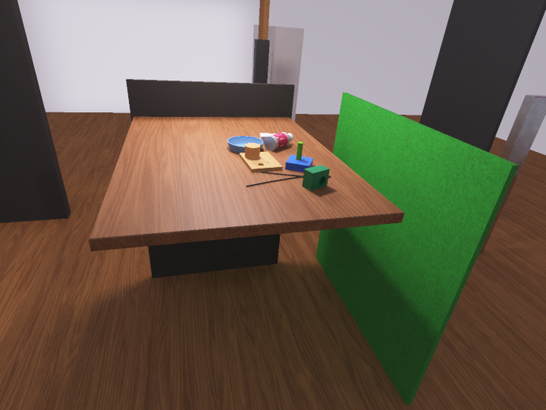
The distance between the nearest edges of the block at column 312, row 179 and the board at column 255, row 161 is 12 centimetres.
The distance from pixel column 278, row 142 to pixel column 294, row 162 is 17 centimetres.
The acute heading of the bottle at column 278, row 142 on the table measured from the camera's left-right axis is 51°.
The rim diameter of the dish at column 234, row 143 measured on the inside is 12 centimetres.
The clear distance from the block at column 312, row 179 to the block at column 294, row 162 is 6 centimetres.
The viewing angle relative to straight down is 62°.
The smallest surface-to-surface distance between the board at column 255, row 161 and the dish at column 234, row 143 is 1 centimetre.
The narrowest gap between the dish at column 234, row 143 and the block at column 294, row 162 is 12 centimetres.
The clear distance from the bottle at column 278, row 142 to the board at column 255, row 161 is 4 centimetres.
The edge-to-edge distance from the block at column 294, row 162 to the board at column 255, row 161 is 1 centimetre.
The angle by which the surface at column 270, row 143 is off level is 89°.
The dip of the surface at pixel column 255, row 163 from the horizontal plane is 1°.
